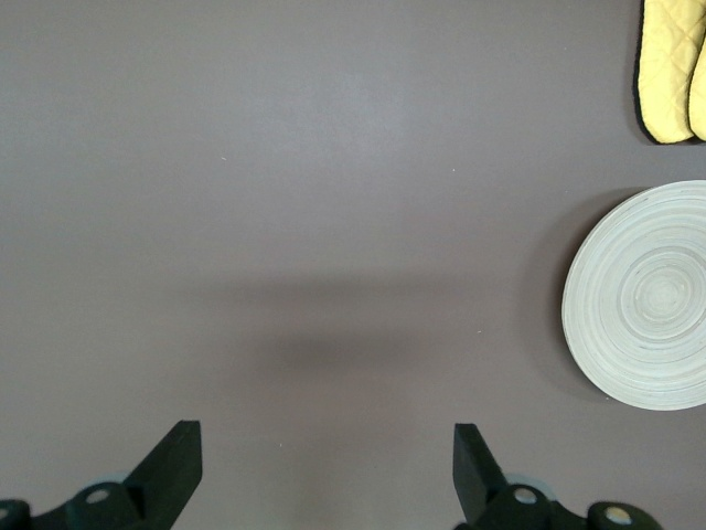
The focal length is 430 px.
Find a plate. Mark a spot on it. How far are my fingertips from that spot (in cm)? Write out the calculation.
Where the fingertips would meet: pixel (329, 431), depth: about 16.4 cm
Plate: pixel (633, 306), depth: about 54.2 cm
Forward = object depth - fingertip depth = 54.2 - 16.4 = 37.8 cm
Right of the fingertips: about 36.5 cm
Down from the fingertips: about -1.5 cm
Distance = sqrt(forward^2 + right^2 + down^2) = sqrt(37.8^2 + 36.5^2 + (-1.5)^2) = 52.6 cm
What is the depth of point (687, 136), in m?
0.51
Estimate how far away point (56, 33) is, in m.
0.49
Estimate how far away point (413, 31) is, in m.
0.50
